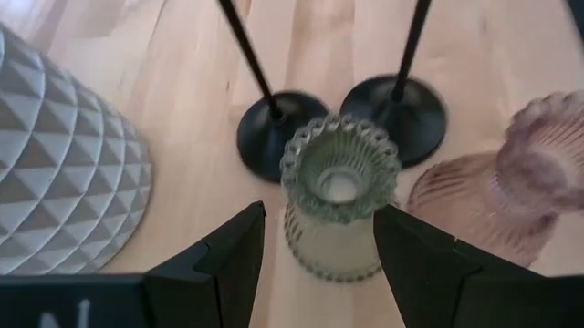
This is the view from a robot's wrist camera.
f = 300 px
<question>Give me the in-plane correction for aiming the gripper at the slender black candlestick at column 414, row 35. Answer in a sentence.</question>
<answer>Shift it 4cm right and 7cm up.</answer>
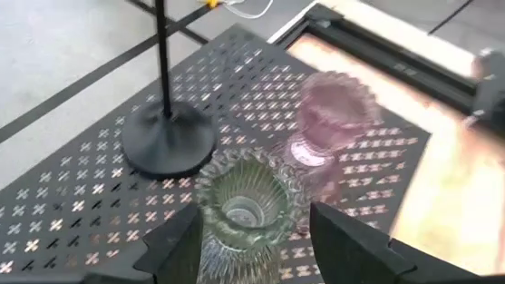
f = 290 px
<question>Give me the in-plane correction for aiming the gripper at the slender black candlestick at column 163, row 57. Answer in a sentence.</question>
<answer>Shift it 5cm left and 6cm up.</answer>
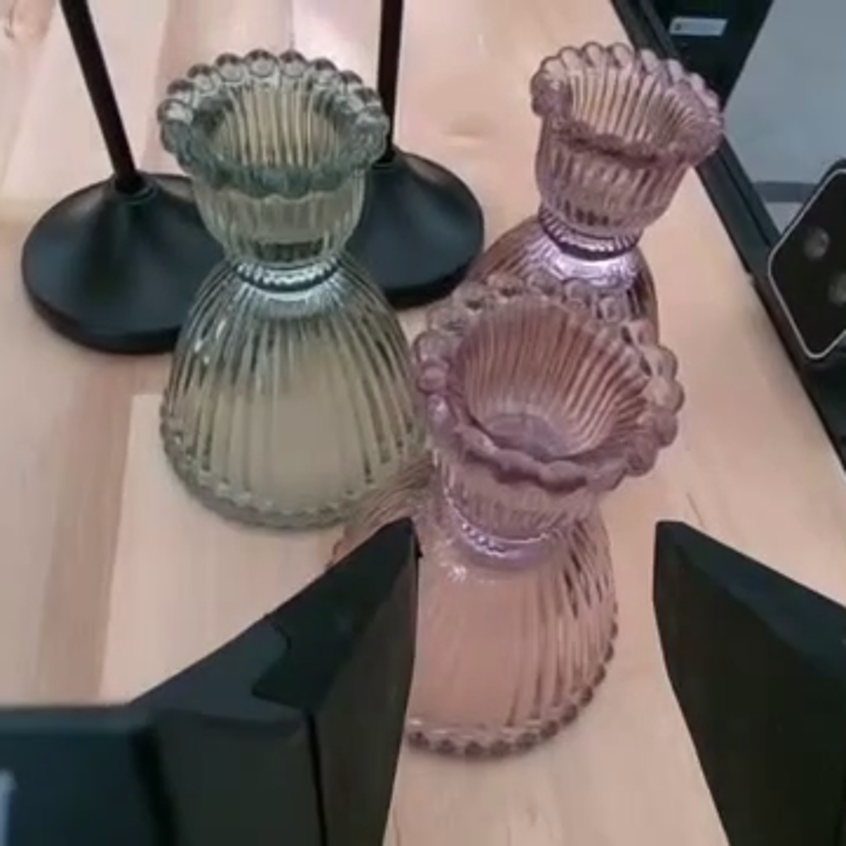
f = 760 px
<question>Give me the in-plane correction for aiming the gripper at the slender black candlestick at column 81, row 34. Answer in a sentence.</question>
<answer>Shift it 10cm left and 8cm up.</answer>
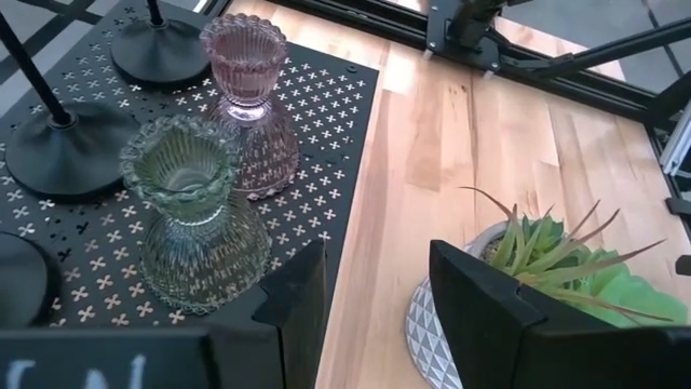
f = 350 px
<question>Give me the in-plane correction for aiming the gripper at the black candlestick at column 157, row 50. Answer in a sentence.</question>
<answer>Shift it 15cm left and 7cm up.</answer>
